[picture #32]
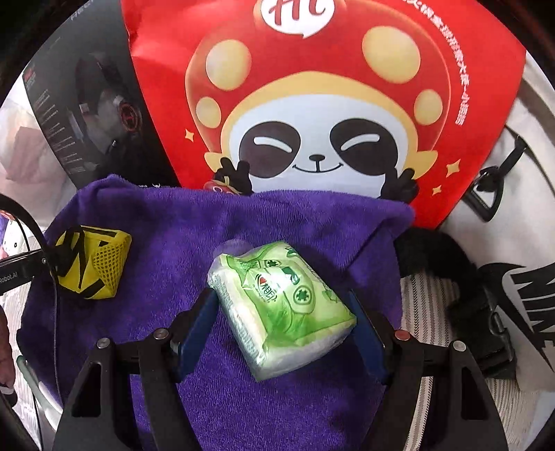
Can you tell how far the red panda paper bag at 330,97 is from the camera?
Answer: About 0.086 metres.
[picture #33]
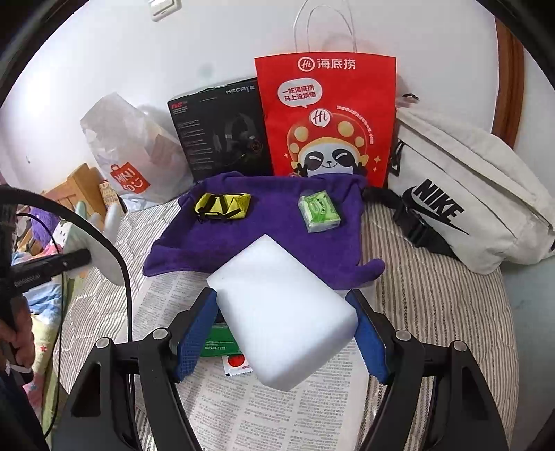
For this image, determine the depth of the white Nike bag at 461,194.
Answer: About 0.224 metres.
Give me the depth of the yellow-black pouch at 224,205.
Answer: About 0.401 metres.
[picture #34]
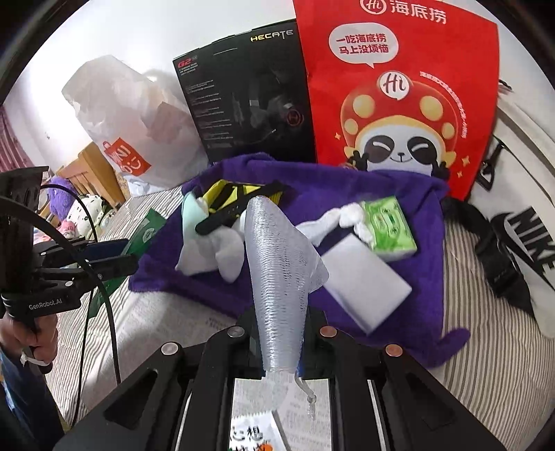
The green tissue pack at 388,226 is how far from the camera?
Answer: About 0.200 metres.
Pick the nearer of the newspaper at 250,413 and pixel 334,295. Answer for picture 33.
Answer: Pixel 334,295.
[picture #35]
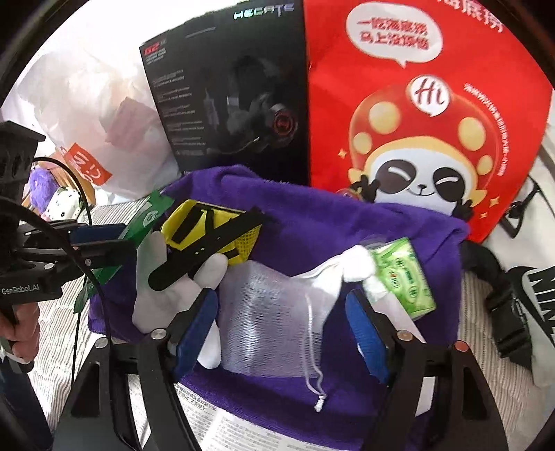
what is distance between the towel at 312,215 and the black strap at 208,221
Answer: About 0.113 metres.
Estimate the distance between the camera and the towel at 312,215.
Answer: About 0.222 metres.
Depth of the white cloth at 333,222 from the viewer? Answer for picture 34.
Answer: About 0.225 metres.
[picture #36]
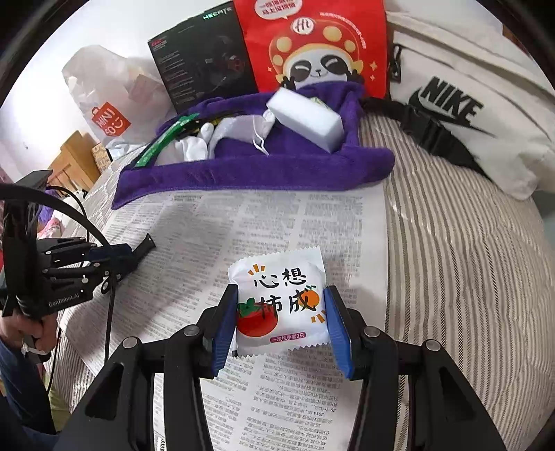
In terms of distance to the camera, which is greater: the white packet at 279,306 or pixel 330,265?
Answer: Pixel 330,265.
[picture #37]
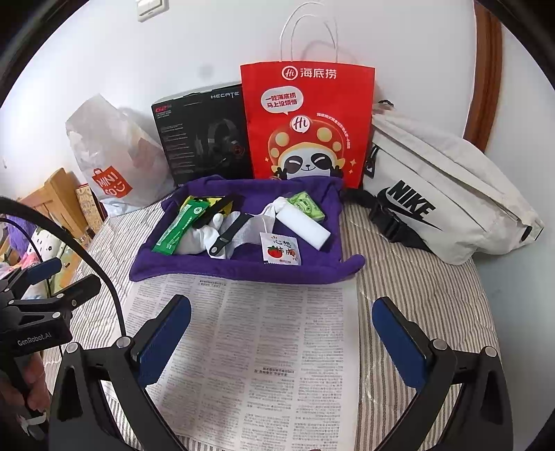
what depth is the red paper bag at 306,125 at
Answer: About 0.347 metres.
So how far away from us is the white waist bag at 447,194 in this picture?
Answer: About 0.257 metres.
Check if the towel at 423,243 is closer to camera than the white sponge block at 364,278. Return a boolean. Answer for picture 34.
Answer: False
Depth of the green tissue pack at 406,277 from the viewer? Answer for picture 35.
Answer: About 0.149 metres.
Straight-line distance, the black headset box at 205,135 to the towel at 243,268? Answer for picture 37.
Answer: About 0.284 metres.
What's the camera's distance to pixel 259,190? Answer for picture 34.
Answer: About 0.265 metres.
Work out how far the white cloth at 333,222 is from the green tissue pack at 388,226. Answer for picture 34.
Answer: About 0.060 metres.
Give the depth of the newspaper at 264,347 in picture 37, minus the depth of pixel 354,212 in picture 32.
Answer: 0.124 metres.
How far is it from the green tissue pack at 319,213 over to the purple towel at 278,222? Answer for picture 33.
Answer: About 0.076 metres.
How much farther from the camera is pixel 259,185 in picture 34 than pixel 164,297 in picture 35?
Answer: 0.146 metres.
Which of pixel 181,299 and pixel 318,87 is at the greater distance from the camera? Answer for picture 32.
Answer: Pixel 181,299.
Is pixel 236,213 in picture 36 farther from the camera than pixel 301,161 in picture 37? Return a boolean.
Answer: False
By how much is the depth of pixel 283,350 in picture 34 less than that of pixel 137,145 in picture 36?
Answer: 0.323 metres.
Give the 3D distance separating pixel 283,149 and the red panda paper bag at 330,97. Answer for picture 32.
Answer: About 0.041 metres.
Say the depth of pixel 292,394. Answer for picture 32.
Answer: About 0.102 metres.
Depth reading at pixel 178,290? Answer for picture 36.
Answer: About 0.165 metres.
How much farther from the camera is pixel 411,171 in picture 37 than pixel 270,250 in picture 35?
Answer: 0.089 metres.
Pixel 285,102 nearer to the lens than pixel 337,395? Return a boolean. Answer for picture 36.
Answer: False
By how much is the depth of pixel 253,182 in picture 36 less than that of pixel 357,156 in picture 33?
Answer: 0.134 metres.
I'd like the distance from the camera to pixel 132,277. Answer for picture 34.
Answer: About 0.245 metres.
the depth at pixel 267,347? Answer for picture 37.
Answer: About 0.245 metres.
